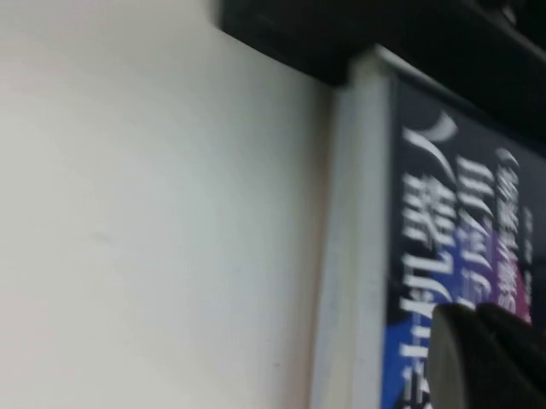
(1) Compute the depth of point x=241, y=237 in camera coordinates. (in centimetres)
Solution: Around 27.3 centimetres
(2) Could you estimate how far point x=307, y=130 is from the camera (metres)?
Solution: Around 0.314 metres
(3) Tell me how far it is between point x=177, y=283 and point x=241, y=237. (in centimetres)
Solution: Around 4.4 centimetres
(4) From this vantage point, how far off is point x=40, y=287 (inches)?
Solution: Around 8.5 inches
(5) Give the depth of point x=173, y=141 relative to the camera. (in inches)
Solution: Around 10.3 inches
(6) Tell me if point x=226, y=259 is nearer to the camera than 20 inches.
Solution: Yes
